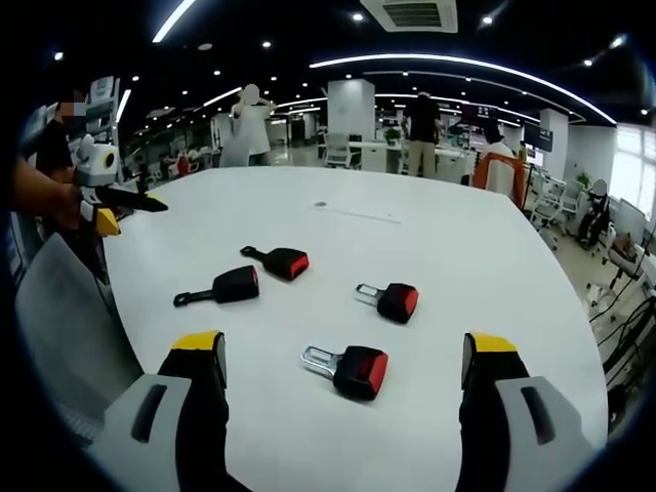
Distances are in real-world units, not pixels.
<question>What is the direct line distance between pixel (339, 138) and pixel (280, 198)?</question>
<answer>~238.5 cm.</answer>
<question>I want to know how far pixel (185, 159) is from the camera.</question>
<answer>~382.5 cm.</answer>
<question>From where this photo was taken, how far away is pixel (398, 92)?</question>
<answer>~504.4 cm.</answer>
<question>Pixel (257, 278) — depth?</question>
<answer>~34.7 cm.</answer>
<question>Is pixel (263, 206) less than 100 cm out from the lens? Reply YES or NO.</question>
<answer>YES.</answer>
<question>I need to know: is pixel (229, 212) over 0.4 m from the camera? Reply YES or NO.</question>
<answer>YES.</answer>
